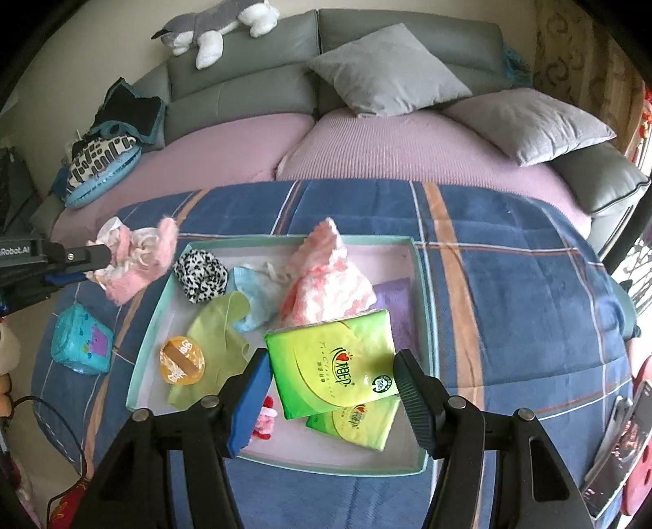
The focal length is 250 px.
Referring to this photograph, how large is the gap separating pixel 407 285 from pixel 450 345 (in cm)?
7.5

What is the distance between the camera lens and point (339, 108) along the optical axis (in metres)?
0.748

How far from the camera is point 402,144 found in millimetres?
465

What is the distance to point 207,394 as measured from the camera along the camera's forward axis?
21.2 centimetres

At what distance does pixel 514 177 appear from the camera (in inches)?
15.23

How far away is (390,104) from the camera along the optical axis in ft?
1.821

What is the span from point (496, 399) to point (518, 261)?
18.1cm

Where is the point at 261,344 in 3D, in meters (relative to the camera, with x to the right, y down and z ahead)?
(-0.068, 0.057, 0.238)

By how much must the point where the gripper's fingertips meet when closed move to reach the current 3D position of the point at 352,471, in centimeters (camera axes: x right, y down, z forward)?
(1.7, 10.8, 2.9)

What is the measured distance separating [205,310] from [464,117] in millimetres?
767

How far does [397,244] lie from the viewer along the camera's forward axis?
0.892ft

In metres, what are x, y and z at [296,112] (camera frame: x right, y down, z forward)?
(-0.131, -0.670, 0.788)

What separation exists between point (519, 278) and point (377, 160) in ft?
1.115

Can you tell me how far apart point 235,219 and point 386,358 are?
336 mm

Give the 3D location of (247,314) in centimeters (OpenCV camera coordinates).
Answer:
(-8.1, 2.7, 23.7)

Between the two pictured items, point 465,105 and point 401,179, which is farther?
point 465,105

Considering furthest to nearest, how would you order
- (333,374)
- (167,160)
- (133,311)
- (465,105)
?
(167,160) > (465,105) > (133,311) > (333,374)

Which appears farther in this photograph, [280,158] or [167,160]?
[167,160]

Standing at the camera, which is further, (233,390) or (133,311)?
(133,311)

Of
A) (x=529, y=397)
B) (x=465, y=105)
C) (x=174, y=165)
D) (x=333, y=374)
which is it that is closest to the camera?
(x=333, y=374)

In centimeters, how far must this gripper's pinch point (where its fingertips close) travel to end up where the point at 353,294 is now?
9.4

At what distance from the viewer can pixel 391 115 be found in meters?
0.575

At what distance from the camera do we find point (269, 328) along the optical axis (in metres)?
0.247

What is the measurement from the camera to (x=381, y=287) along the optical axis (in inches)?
9.80

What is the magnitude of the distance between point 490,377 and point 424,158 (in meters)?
0.423

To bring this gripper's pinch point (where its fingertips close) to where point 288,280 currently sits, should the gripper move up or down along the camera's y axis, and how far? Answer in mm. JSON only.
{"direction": "up", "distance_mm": 43}

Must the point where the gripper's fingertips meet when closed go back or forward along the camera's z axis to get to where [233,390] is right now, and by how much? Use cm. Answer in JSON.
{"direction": "back", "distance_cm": 5.0}
